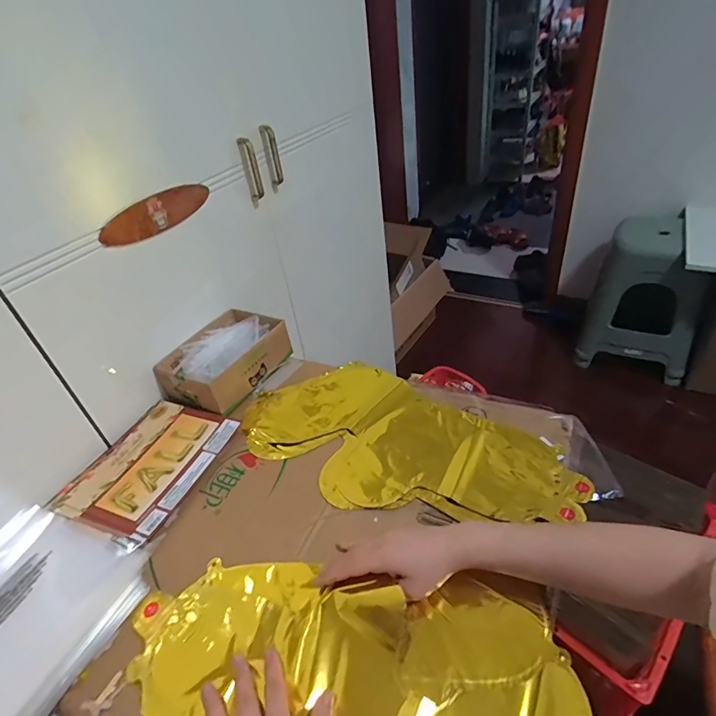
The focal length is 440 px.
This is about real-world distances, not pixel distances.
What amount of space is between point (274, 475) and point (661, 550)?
16.83 inches

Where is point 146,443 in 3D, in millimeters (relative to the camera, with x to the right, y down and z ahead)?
(-313, 126, 651)

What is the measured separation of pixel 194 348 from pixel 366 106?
29.55 inches

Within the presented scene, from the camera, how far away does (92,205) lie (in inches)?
24.10

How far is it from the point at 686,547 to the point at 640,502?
43.2cm

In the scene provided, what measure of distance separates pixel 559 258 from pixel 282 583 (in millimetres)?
2687

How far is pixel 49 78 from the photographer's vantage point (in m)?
0.548

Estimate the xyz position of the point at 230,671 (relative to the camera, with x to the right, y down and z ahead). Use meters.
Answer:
(-0.117, 0.289, 0.405)

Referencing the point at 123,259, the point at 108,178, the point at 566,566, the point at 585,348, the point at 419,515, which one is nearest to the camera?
the point at 566,566

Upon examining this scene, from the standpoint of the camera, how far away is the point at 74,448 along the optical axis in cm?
64.5

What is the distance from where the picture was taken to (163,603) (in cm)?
46.3

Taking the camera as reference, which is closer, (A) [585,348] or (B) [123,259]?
(B) [123,259]

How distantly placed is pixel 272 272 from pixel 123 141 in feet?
1.193

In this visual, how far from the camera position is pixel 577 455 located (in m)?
0.560

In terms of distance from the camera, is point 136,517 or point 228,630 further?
point 136,517

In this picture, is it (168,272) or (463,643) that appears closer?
(463,643)

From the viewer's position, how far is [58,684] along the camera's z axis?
413 millimetres

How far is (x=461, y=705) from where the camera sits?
0.371m

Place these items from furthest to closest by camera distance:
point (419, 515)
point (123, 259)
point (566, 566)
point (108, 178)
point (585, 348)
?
point (585, 348) → point (123, 259) → point (108, 178) → point (419, 515) → point (566, 566)

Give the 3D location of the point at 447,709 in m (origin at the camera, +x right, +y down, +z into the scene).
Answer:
(0.075, 0.294, 0.369)

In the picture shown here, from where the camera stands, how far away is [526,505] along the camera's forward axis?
0.504 meters

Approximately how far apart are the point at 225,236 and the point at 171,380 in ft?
1.180

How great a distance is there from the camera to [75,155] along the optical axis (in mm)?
591
